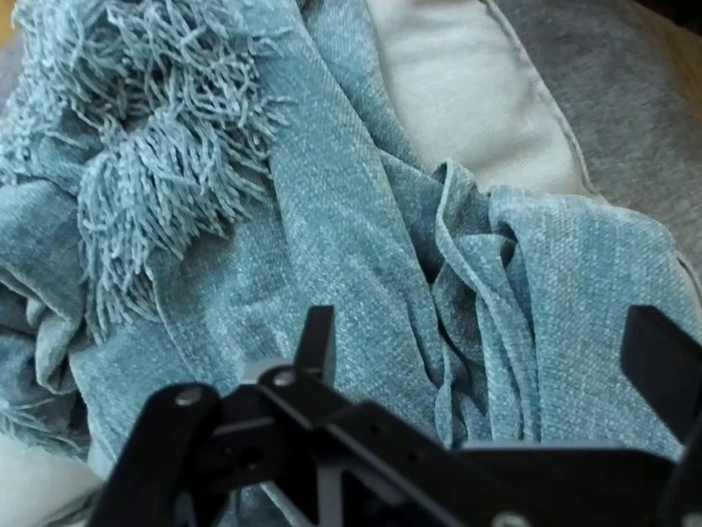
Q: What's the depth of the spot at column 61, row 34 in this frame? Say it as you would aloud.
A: Thirty-two centimetres.
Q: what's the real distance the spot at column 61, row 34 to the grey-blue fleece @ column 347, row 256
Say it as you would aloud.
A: Twenty-one centimetres.
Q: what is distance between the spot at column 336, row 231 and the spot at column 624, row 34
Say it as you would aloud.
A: Forty-nine centimetres.
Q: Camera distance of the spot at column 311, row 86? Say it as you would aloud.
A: Thirty-four centimetres.
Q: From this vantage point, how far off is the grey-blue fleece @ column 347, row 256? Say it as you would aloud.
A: Thirty centimetres.
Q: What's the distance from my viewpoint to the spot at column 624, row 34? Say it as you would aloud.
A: Fifty-nine centimetres.
